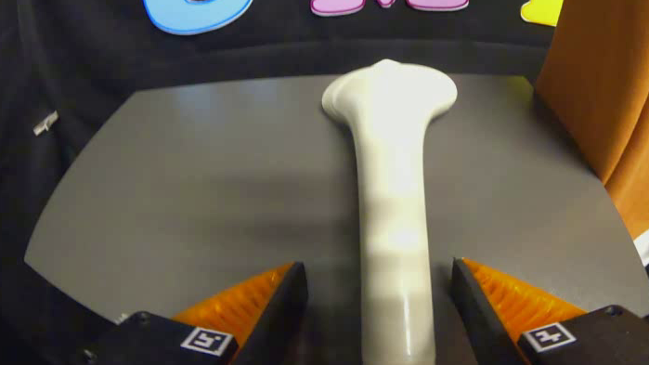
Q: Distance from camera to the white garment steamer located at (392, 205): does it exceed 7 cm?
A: Yes.
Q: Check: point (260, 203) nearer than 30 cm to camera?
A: Yes.
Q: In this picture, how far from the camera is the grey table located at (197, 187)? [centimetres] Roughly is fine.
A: Approximately 23 cm.
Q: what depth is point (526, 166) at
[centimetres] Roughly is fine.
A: Approximately 20 cm.
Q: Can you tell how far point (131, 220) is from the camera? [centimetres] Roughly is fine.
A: Approximately 22 cm.
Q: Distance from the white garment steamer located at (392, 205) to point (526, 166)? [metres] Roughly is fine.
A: Approximately 0.13 m.
